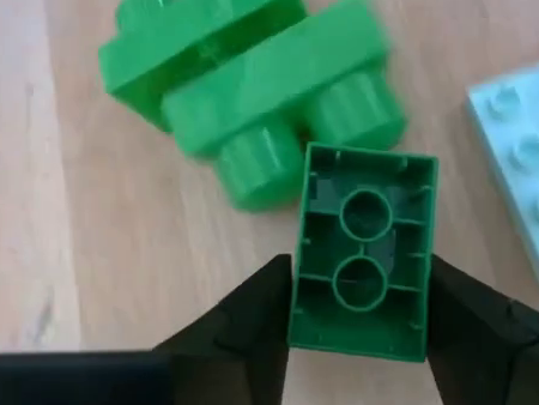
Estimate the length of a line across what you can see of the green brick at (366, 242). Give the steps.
Physical size ≈ 4.7 cm
Edges: (356, 354), (375, 151)
Size in the image = sqrt((375 - 356)^2 + (354 - 151)^2) = 204 px
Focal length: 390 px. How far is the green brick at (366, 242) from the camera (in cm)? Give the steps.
Distance from the camera = focal length * physical size / size in the image = 390 * 4.7 / 204 = 9.0 cm
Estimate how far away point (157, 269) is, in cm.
13.4
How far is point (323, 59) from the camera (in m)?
0.100
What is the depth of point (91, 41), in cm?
15.7
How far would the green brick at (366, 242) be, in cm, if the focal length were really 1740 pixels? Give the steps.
Distance from the camera = focal length * physical size / size in the image = 1740 * 4.7 / 204 = 40.1 cm
